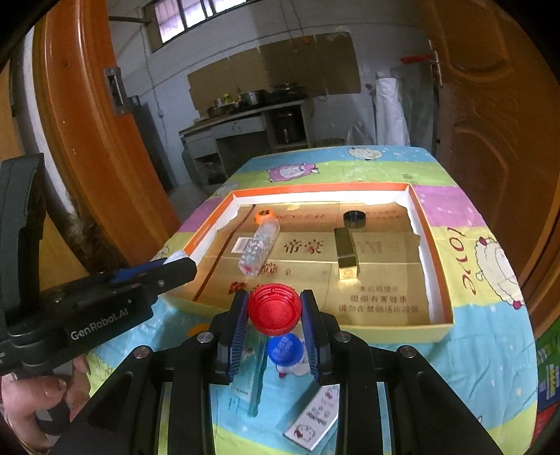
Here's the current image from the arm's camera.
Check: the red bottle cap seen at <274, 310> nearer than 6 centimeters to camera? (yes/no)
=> No.
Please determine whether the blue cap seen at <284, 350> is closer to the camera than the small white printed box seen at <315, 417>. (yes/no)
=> No.
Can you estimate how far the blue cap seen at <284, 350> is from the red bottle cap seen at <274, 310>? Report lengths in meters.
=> 0.066 meters.
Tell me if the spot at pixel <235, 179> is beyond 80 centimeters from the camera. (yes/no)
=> No.
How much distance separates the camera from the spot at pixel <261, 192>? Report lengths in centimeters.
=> 36.3 centimeters.
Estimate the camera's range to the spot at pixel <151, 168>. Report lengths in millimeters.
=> 332 millimeters.
